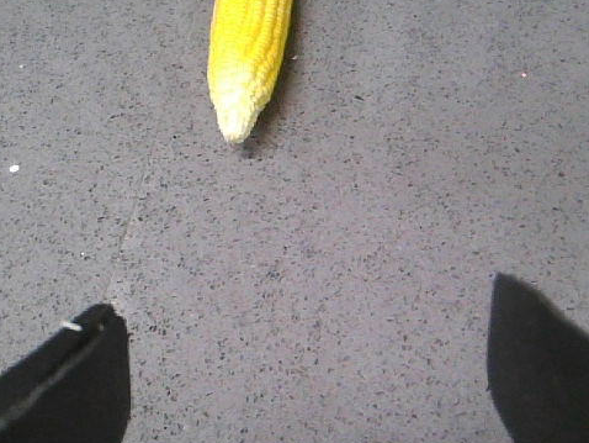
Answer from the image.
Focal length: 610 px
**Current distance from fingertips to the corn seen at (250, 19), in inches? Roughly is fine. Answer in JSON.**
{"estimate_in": 11}

